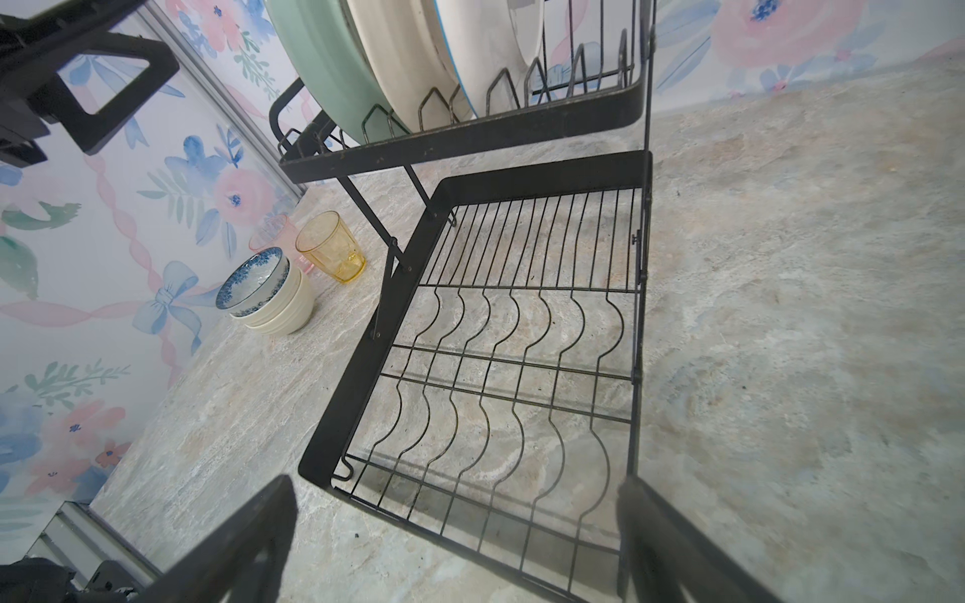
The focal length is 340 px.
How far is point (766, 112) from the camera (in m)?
0.430
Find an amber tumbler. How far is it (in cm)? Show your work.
Position in the image: (331, 244)
Endpoints: (311, 263), (353, 235)
Size in the image = √((353 - 311)² + (263 - 235)²) = 50 px
True size ≈ 7.5 cm
Depth = focal length · true size / size in the image = 340 · 7.5 / 50 = 51.0 cm
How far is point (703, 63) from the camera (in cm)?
46.9
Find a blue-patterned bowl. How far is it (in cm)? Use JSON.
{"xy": [253, 279], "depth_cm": 51.4}
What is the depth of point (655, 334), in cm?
33.3
